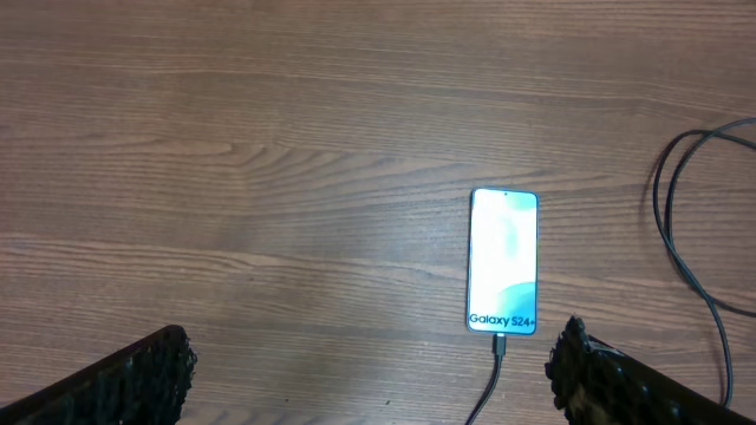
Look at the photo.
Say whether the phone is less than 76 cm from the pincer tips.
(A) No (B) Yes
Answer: (B) Yes
